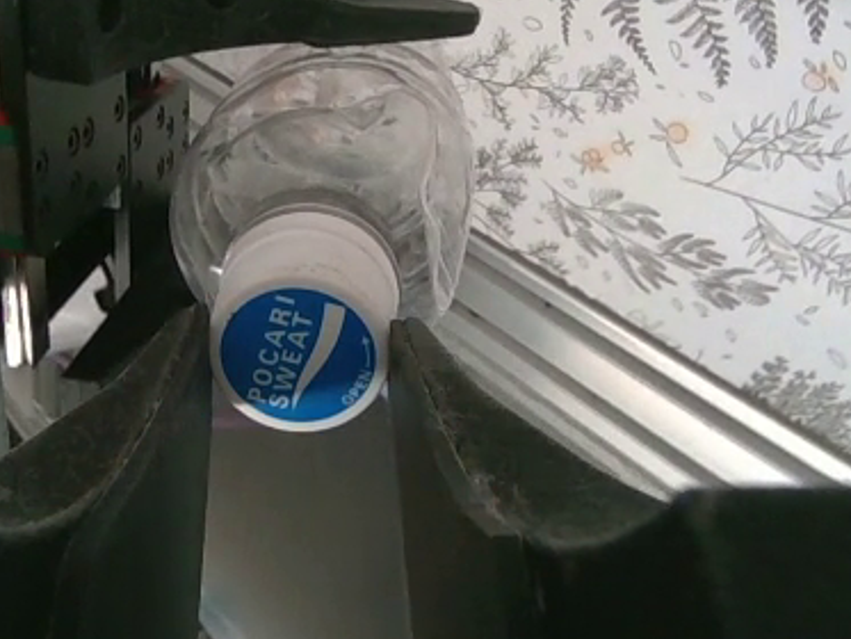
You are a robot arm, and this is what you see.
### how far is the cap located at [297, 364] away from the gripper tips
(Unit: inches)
0.6

